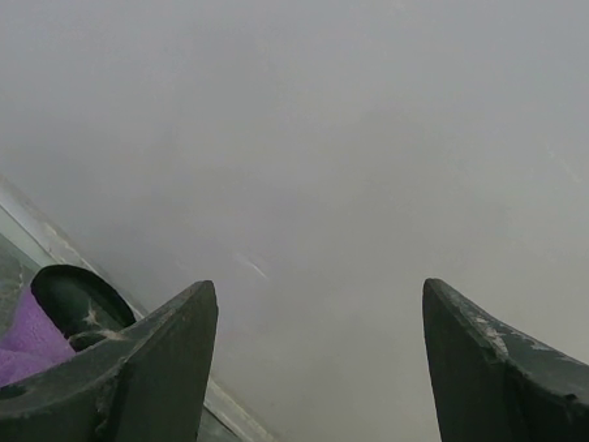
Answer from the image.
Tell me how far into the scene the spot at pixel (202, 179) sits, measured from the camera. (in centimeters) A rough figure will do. Around 30 centimeters.
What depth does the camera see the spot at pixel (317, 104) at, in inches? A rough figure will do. 9 inches or so.
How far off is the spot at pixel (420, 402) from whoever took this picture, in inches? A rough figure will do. Its depth is about 12 inches.
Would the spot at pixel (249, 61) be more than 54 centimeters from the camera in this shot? no
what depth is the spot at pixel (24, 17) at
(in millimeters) It's 302 millimeters away.
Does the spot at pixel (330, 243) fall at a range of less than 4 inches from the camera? no
